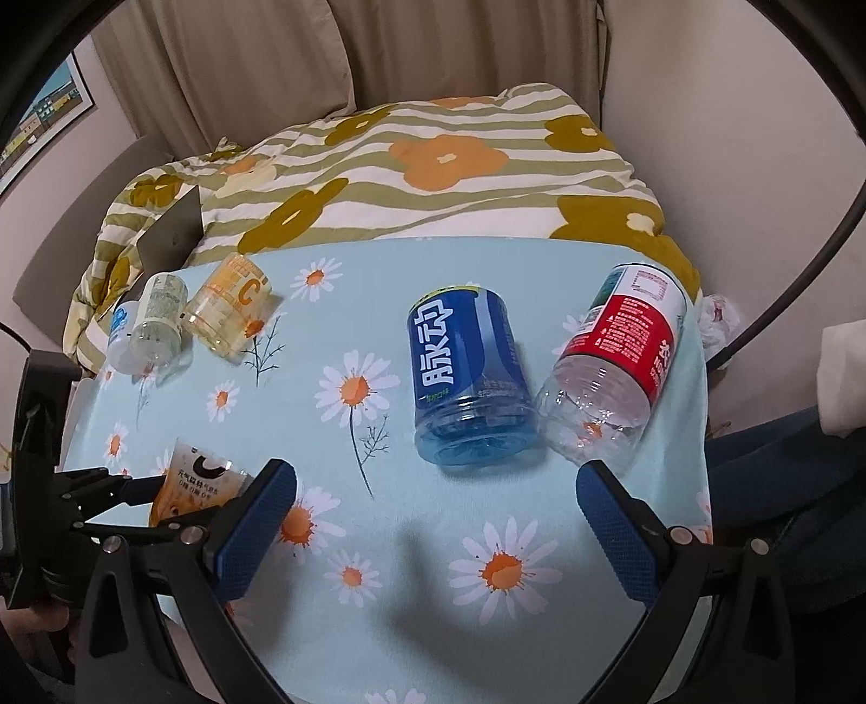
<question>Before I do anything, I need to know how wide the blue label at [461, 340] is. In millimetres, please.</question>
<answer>Roughly 56 mm.</answer>
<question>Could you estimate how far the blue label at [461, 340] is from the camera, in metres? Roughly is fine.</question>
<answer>The depth is 0.17 m.</answer>
